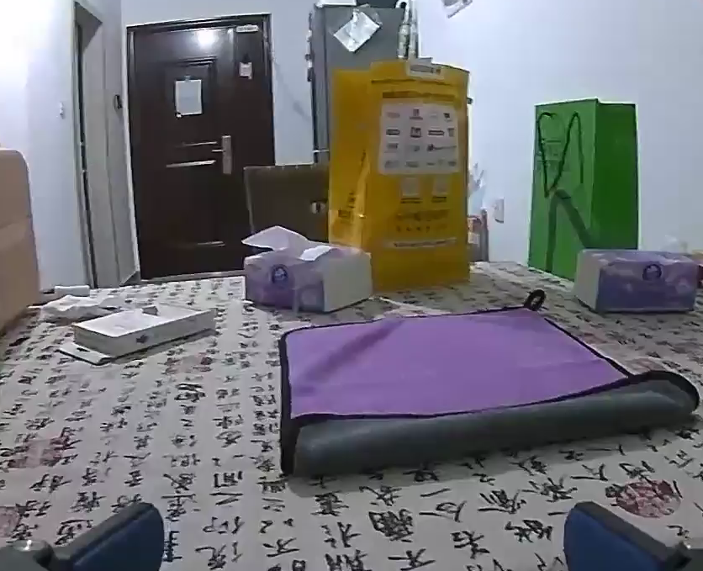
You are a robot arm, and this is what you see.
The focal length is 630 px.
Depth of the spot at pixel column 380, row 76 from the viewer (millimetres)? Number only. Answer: 781
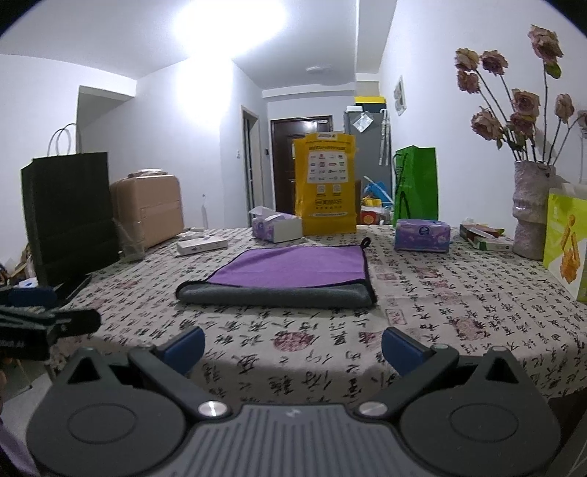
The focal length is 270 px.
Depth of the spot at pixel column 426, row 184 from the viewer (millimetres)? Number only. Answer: 687
